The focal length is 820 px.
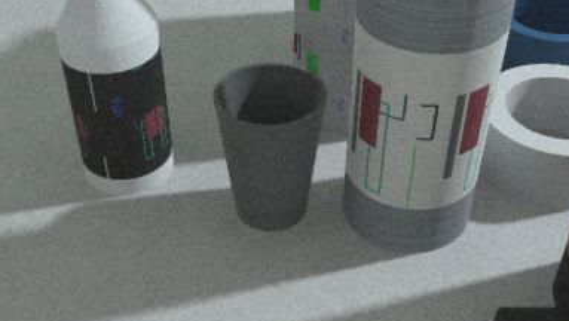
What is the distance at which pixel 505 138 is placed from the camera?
1.902 feet

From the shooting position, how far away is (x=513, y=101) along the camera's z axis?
0.637 meters

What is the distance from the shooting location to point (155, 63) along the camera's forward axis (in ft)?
1.824

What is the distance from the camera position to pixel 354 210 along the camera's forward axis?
0.563 m

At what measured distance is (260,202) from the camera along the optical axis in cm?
55.3

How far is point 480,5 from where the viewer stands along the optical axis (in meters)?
0.444

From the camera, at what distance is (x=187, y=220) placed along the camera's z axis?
582mm

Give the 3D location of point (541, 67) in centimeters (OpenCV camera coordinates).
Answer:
(19.3, -6.9, 64.3)

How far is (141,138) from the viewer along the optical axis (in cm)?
57.6

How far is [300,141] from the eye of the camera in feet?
1.705

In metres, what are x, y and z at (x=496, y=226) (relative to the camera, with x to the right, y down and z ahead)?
(0.146, 0.046, 0.578)
